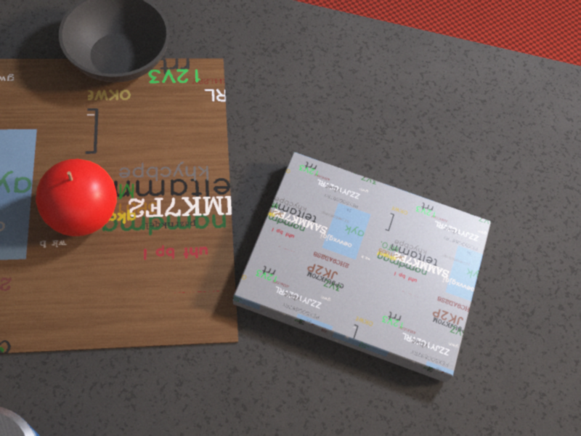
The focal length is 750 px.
Estimate the camera's range to the bowl at x=114, y=38. [cm] Return JSON.
Answer:
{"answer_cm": 71.2}
Along the viewing direction, how far away is the box at x=366, y=267 (cm)? Return JSON.
Answer:
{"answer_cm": 61.1}
In this picture, how far from the camera is the point at x=392, y=323 (cm)? Return JSON.
Answer:
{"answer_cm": 59.1}
If you measured straight from the box at x=366, y=267 to the bowl at x=114, y=38 with a ruler, what would you get (cm)? Return JSON.
Answer:
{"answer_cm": 32.7}
